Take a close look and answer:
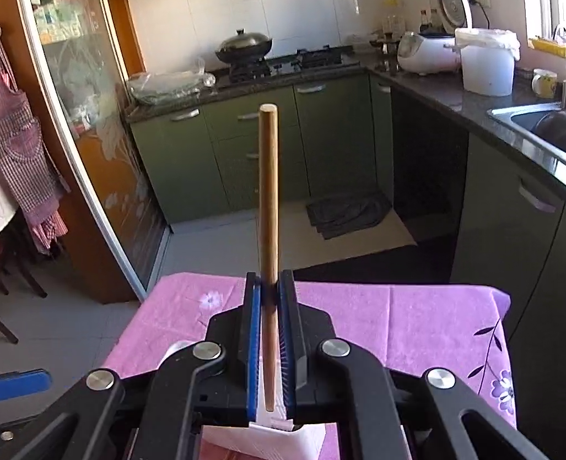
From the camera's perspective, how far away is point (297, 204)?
2018 millimetres

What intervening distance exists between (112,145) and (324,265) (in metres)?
1.17

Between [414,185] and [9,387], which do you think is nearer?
[9,387]

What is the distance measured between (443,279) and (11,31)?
1943 mm

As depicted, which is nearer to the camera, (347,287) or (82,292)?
(347,287)

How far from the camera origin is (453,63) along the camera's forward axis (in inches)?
44.97

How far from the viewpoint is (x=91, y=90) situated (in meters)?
1.27

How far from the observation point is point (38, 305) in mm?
1630

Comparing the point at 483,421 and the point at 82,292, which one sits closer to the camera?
the point at 483,421

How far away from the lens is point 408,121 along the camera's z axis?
125.8cm

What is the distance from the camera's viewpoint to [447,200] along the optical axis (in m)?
1.10

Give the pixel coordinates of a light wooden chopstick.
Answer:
(268, 192)

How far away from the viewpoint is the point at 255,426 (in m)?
0.23

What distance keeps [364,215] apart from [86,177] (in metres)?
1.41

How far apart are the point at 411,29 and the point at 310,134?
3.164 ft

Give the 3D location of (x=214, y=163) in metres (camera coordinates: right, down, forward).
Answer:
(-0.369, -0.357, 1.777)

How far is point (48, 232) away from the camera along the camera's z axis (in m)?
1.19

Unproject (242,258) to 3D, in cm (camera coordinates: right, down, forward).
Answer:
(-21.2, 14.8, 176.8)
